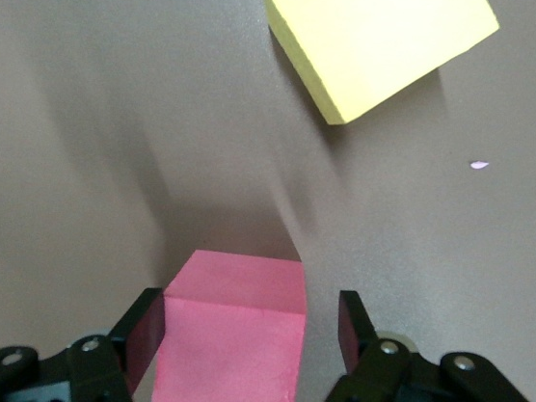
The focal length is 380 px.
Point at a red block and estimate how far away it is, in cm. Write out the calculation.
Pixel: (235, 324)
Opposite edges: (164, 324), (302, 339)
Apparent size = √((302 - 164)² + (339 - 324)²) = 139 px
True size ≈ 5.5 cm
Distance = focal length · true size / apparent size = 380 · 5.5 / 139 = 15.0 cm
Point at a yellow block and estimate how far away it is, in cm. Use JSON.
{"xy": [376, 24], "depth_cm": 13.0}
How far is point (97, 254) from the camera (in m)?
0.21
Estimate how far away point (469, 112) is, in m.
0.19
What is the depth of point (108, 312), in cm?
21.6
